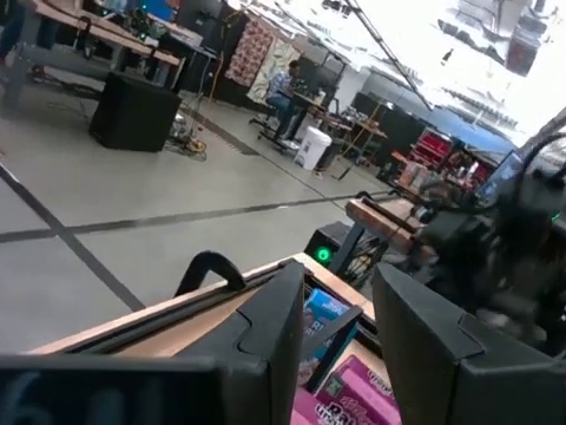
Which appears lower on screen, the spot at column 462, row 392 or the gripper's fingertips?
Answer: In the photo, the spot at column 462, row 392 appears lower than the gripper's fingertips.
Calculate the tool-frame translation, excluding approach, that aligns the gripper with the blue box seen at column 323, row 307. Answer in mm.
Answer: Move 7 mm right and 227 mm down.
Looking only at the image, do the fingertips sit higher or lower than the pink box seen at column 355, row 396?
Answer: In the image, the fingertips appear higher than the pink box seen at column 355, row 396.
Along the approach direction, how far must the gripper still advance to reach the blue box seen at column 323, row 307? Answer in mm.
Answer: About 332 mm along the axis.
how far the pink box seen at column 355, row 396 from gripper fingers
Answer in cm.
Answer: The gap is 23.4 cm.
